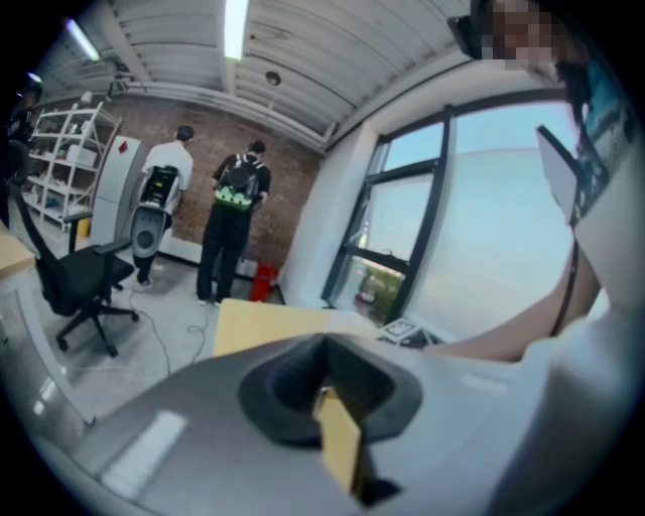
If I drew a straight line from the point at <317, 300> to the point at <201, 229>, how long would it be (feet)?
7.0
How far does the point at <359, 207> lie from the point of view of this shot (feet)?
5.6
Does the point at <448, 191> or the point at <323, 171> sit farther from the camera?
point at <323, 171>
